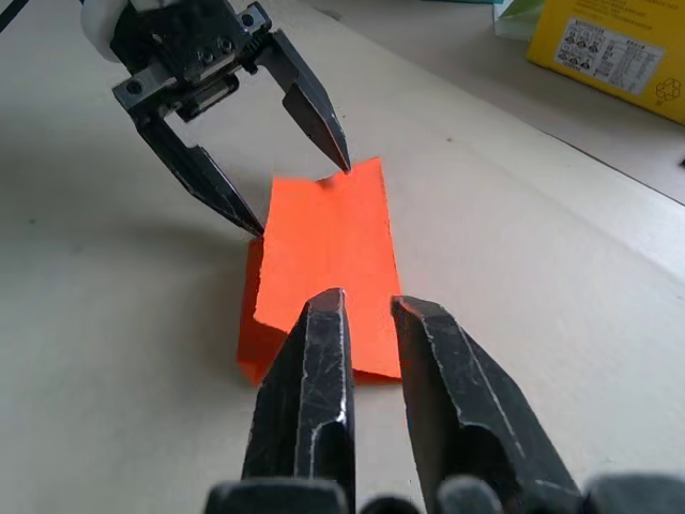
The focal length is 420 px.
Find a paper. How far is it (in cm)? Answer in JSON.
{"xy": [326, 236], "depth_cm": 20.4}
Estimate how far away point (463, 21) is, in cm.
39.6
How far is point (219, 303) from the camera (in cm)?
18.8
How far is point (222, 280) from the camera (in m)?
0.197
